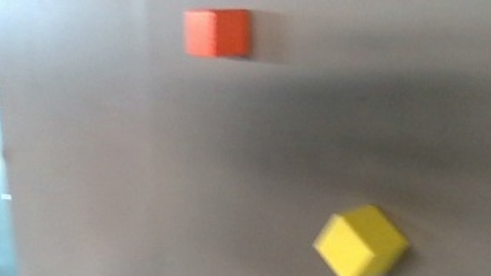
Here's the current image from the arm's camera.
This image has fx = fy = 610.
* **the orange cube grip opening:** 50 millimeters
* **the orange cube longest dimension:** 72 millimeters
